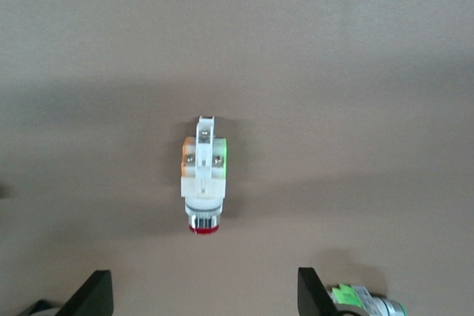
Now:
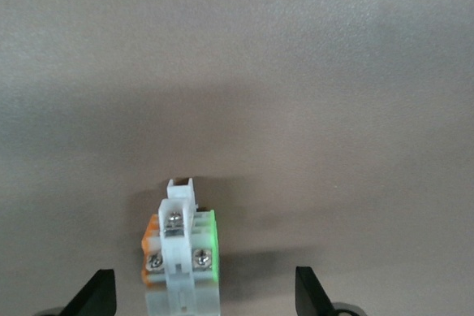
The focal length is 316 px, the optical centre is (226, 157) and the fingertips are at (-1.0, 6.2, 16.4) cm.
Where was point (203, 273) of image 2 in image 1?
[217, 168]
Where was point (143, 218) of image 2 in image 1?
[180, 139]
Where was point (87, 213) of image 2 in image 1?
[143, 134]
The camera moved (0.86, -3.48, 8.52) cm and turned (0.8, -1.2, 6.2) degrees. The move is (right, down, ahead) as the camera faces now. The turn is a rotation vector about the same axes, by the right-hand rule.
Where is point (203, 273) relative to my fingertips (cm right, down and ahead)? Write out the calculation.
Same point in image 1: (217, 168)
Lens distortion: small
With the camera's turn undone = (217, 168) rotated by (-0.8, 1.2, -6.2) degrees = (225, 173)
Shift in y = 173 - 273 = -100 px
Pixels from centre = 173 - 157 = 16 px
Depth = (focal length * move down - pixels from centre * move ahead) / shift = (316 * (-3.48) - 16 * 8.52) / (-100) = (-1099.68 - 136.32) / (-100) = -1236 / (-100) = 12.4 cm
Right of the camera = (x - centre x) * depth / focal length = (203 - 226) * 12.4 / 316 = -0.9 cm
Down from the camera = (y - centre y) * depth / focal length = (273 - 157) * 12.4 / 316 = 4.6 cm
From the fingertips = (right, down, depth) - fingertips = (-0.9, 4.6, 12.4) - (-1.0, 6.2, 16.4) = (0.1, -1.6, -4.0) cm
Between the fingers? no
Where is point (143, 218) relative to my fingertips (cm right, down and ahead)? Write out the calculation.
Same point in image 1: (180, 139)
Lens distortion: small
With the camera's turn undone = (180, 139) rotated by (-0.8, 1.2, -6.2) degrees = (185, 148)
Shift in y = 148 - 218 = -70 px
Pixels from centre = 148 - 157 = -9 px
Depth = (focal length * move down - pixels from centre * move ahead) / shift = (316 * (-3.48) - (-9) * 8.52) / (-70) = (-1099.68 - (-76.68)) / (-70) = -1023 / (-70) = 14.6 cm
Right of the camera = (x - centre x) * depth / focal length = (143 - 226) * 14.6 / 316 = -3.8 cm
Down from the camera = (y - centre y) * depth / focal length = (218 - 157) * 14.6 / 316 = 2.8 cm
From the fingertips = (right, down, depth) - fingertips = (-3.8, 2.8, 14.6) - (-1.0, 6.2, 16.4) = (-2.8, -3.4, -1.8) cm
Between the fingers? no
